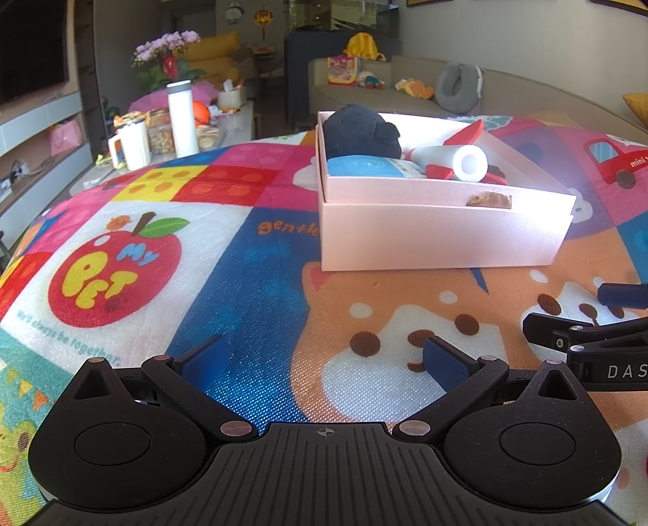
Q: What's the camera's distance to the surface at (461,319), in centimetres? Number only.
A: 16.9
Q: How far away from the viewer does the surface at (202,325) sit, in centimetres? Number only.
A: 16.4
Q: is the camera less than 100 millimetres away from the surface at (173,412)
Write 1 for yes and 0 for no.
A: 1
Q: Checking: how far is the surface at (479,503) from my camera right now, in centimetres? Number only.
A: 3.4
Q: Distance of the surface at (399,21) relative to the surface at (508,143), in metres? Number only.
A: 2.661
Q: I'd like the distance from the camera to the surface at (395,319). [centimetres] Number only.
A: 17.0
